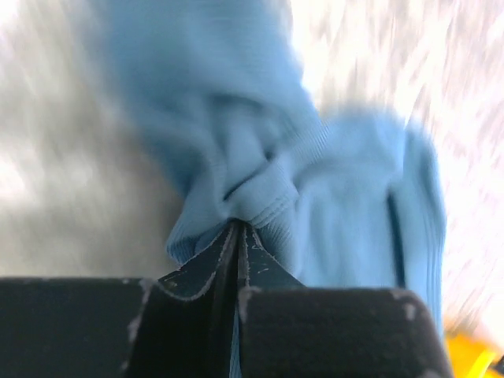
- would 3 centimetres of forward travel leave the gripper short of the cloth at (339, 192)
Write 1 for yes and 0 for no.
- 1
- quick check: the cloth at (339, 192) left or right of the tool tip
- right
